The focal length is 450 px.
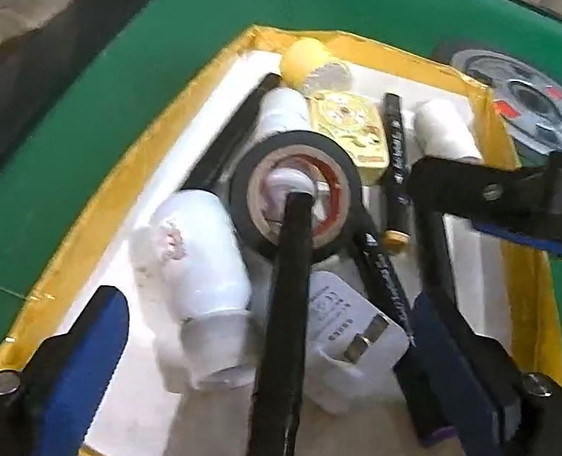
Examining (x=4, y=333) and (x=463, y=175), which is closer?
(x=463, y=175)

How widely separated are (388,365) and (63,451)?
0.377 feet

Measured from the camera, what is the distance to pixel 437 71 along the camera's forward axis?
290mm

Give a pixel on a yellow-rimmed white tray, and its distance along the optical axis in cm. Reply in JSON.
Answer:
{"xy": [517, 273], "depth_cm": 19.8}

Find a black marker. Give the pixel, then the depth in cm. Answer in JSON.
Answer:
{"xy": [281, 345], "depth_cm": 13.5}

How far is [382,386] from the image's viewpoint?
173 mm

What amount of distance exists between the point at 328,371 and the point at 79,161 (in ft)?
0.547

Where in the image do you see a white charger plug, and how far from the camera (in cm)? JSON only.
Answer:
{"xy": [346, 324], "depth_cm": 16.4}

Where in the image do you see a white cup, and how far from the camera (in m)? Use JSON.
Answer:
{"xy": [198, 259], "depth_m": 0.162}

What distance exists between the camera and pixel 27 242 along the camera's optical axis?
185 mm

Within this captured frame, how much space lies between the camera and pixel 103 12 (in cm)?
33.1

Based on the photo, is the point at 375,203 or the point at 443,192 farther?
the point at 375,203

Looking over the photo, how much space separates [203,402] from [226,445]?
0.061 ft

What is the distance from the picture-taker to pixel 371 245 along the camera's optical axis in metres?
0.205

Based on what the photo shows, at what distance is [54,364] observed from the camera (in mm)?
79

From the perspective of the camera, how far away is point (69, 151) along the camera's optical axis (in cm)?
22.5

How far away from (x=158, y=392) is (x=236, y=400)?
0.097ft

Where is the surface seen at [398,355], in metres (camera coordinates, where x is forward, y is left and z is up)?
(0.155, -0.042, -0.047)

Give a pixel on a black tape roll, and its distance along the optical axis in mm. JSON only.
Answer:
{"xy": [295, 188], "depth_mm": 198}

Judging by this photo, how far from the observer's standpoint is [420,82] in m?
0.297

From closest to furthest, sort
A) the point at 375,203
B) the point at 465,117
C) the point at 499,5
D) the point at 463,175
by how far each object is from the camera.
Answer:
the point at 463,175 < the point at 375,203 < the point at 465,117 < the point at 499,5

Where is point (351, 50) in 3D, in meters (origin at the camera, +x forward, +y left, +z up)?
(0.296, -0.050, 0.124)
